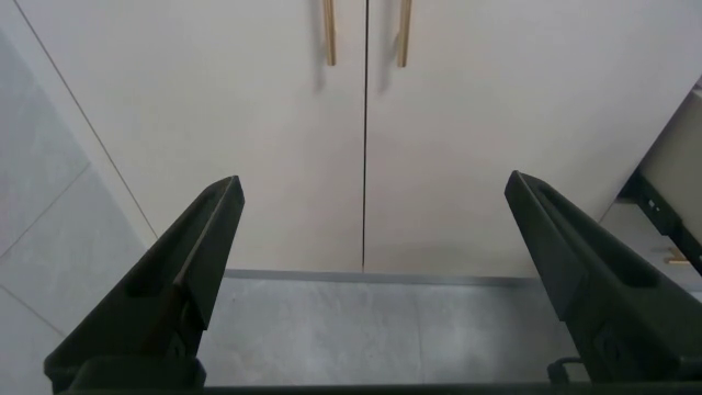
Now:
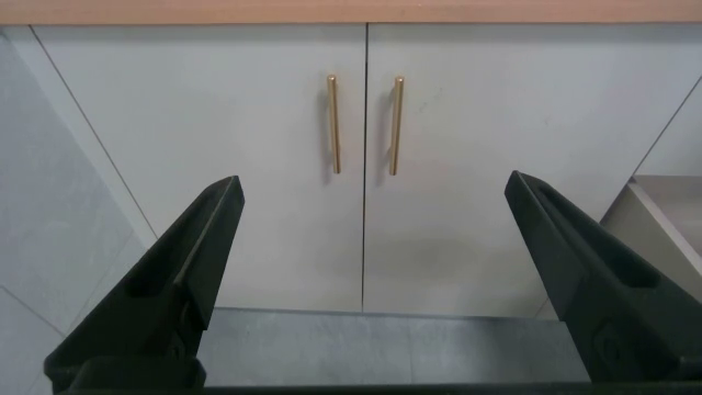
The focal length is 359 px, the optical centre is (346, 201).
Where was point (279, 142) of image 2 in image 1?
[258, 26]
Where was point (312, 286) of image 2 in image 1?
[304, 240]
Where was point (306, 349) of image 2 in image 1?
[299, 319]
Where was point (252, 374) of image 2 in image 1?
[237, 347]
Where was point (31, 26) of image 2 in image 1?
out of view
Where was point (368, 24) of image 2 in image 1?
out of view
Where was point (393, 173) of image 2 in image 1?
[402, 66]
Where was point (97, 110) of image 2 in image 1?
out of view
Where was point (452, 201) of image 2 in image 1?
[472, 116]
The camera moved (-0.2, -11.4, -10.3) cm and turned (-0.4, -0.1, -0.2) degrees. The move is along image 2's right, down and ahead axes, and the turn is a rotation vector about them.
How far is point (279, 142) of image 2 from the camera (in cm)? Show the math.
In image 1: (258, 26)
Lens distortion: small
Corrected for the turn = (258, 26) rotated by (0.4, 0.1, 0.2) degrees = (259, 23)
Disparity in y = 23 − 142 = -119 px
Pixels from centre = 23 − 201 = -178 px
Depth = (focal length × move down − pixels from centre × move ahead) / disparity = (359 × (-11.4) − (-178) × (-10.3)) / (-119) = (-4092.6 − 1833.4) / (-119) = -5926 / (-119) = 49.8 cm
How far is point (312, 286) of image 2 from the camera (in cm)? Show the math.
In image 1: (304, 240)
Lens distortion: small
Corrected for the turn = (304, 240) rotated by (0.4, 0.1, 0.2) degrees = (305, 237)
Disparity in y = 237 − 286 = -49 px
Pixels from centre = 237 − 201 = 36 px
Depth = (focal length × move down − pixels from centre × move ahead) / disparity = (359 × (-11.4) − 36 × (-10.3)) / (-49) = (-4092.6 − (-370.8)) / (-49) = -3721.8 / (-49) = 76.0 cm
